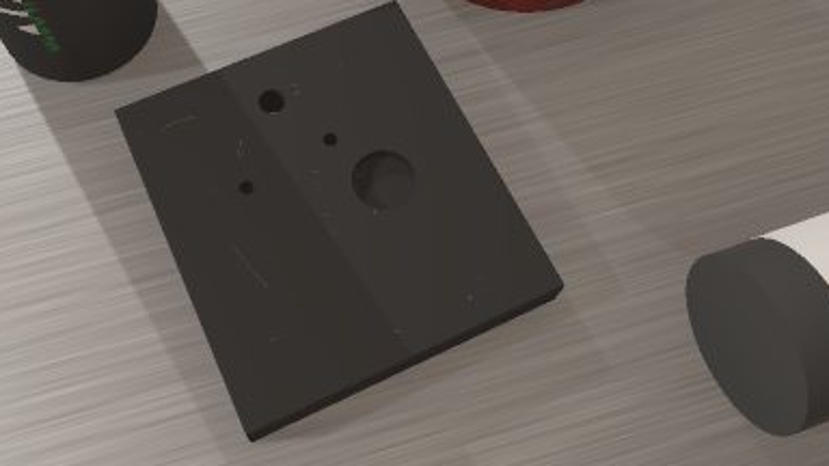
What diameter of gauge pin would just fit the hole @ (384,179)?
Roughly 1.9 centimetres.
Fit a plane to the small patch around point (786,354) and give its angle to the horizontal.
Roughly 89°.
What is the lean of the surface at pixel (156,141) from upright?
Roughly 90°.
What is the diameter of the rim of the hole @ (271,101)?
Roughly 0.8 centimetres.
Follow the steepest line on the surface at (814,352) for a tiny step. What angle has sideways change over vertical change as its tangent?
Roughly 68°.
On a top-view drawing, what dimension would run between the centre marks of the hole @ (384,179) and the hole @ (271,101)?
Roughly 4.3 centimetres.
